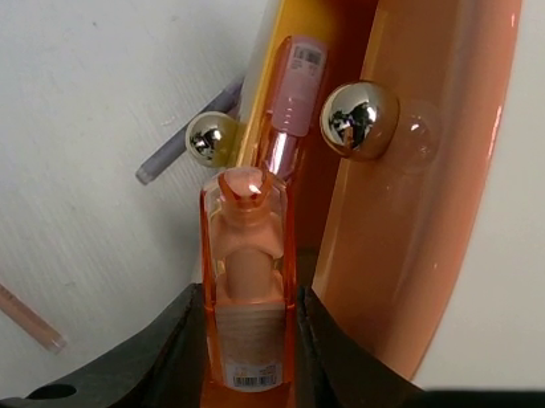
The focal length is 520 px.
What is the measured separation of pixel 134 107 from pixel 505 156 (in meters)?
0.28

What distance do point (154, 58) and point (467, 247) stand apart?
0.29 m

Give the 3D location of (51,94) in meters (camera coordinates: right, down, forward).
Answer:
(-0.144, -0.071, 0.342)

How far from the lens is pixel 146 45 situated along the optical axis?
1.173ft

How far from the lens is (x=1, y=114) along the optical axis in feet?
1.10

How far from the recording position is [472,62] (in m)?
0.12

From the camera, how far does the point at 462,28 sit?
131 millimetres

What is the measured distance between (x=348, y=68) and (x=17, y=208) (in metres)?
0.22

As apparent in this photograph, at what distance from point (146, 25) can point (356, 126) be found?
0.849ft

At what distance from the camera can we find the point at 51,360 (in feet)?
1.05

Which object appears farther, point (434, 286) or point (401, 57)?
point (401, 57)

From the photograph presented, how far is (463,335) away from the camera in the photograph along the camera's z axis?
0.375ft

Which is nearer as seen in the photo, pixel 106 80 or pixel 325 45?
pixel 325 45

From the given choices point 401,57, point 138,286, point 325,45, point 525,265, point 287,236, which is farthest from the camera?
point 138,286

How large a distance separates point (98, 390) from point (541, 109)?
0.337 feet

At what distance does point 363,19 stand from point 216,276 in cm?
18.3

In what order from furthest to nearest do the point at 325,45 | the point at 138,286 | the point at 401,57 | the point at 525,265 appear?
1. the point at 138,286
2. the point at 325,45
3. the point at 401,57
4. the point at 525,265

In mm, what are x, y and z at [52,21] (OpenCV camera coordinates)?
(-145, -119, 348)

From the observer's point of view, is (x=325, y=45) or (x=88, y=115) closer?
(x=325, y=45)

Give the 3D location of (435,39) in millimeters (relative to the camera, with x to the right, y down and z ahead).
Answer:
(44, -45, 144)

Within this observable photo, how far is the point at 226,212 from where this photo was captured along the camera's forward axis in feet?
0.42

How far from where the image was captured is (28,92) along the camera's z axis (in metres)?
0.34

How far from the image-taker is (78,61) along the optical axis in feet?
1.14
